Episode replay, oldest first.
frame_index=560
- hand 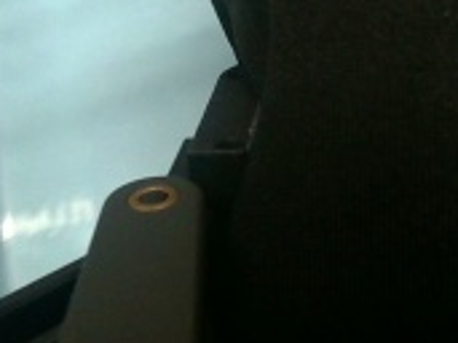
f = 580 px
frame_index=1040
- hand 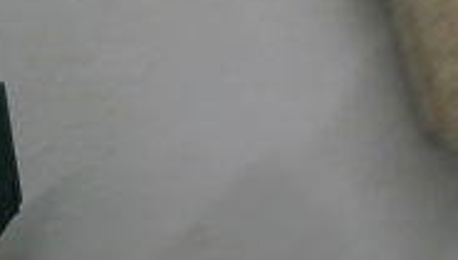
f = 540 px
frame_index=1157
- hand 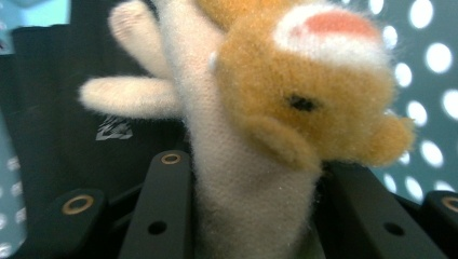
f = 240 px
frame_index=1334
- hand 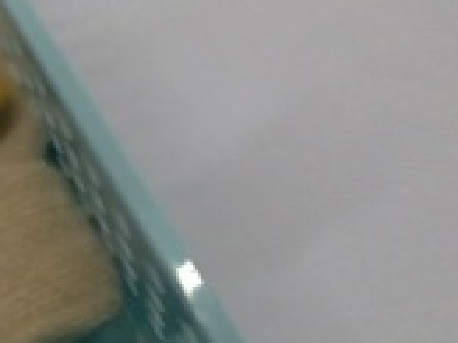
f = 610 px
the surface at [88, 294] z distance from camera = 15.8 cm.
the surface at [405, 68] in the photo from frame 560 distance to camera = 7.0 cm.
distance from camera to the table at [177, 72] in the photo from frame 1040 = 13.5 cm.
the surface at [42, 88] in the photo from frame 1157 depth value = 11.8 cm.
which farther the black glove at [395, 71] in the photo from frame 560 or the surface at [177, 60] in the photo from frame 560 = The surface at [177, 60] in the photo from frame 560.
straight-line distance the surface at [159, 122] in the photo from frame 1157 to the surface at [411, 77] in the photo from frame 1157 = 10.5 cm.
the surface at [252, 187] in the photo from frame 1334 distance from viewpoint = 22.0 cm.
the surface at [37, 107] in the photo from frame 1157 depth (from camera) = 11.7 cm.
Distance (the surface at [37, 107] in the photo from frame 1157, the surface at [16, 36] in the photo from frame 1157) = 4.2 cm.
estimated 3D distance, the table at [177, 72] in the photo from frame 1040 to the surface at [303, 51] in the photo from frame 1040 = 3.5 cm.
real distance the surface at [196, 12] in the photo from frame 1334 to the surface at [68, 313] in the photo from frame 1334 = 14.6 cm.
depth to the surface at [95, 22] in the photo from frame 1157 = 12.2 cm.
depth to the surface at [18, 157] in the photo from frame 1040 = 11.9 cm.
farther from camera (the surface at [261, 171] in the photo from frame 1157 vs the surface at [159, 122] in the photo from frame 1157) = The surface at [159, 122] in the photo from frame 1157.
